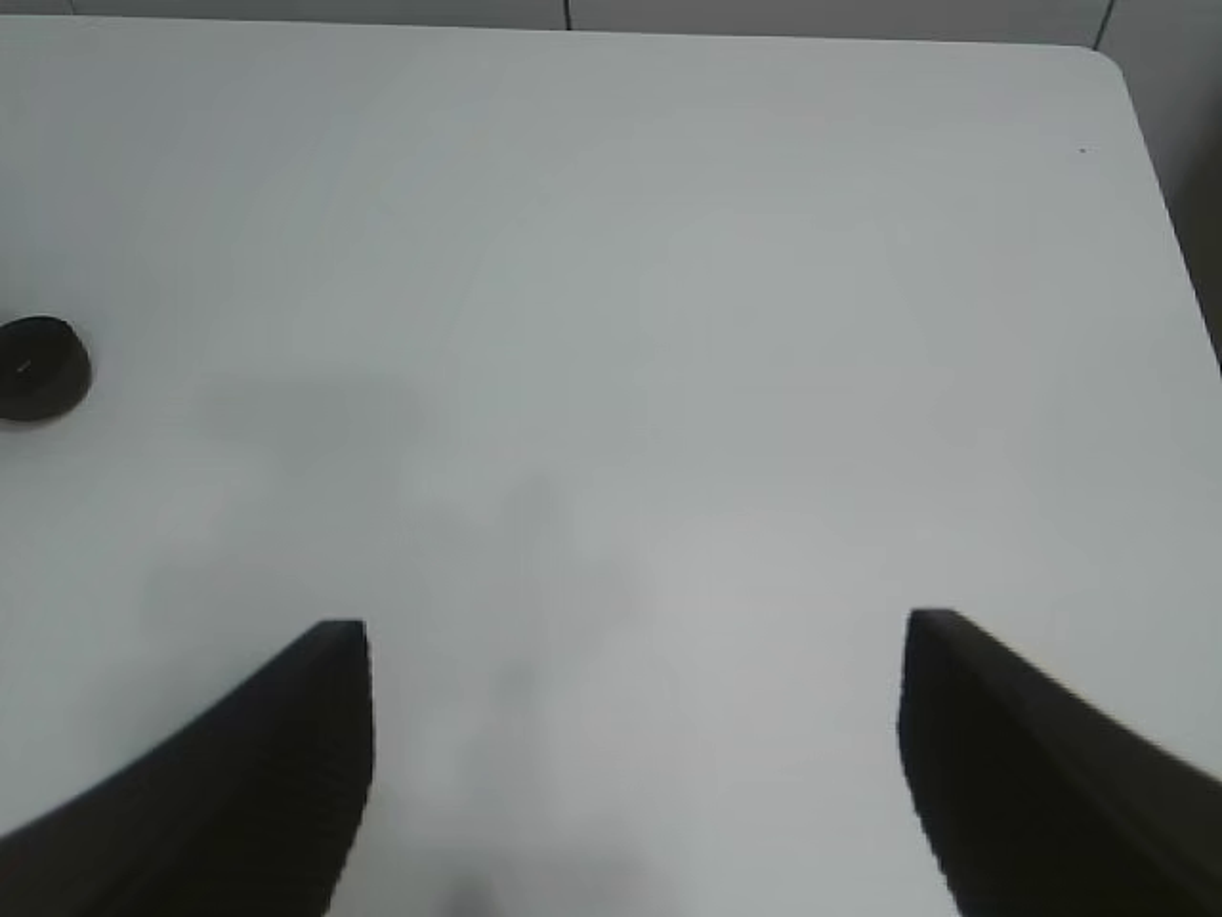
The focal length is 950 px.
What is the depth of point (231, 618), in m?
0.37
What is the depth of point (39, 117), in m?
0.54
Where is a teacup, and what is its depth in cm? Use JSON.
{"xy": [39, 369], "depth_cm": 41.7}
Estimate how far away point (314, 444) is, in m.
0.42
